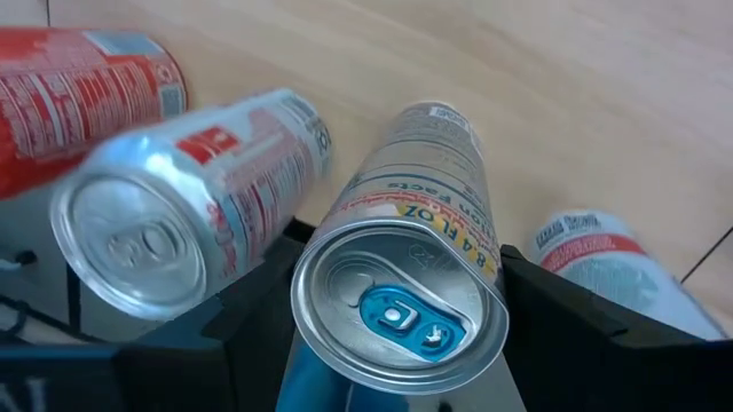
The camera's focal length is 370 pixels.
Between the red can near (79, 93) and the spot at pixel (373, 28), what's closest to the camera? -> red can near (79, 93)
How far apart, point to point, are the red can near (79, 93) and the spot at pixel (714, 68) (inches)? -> 11.0
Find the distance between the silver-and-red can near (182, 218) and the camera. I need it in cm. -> 10.9
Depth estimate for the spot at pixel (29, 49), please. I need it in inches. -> 5.6
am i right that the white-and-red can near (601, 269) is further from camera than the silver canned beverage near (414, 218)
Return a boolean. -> True
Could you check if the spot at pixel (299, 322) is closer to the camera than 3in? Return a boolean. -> False
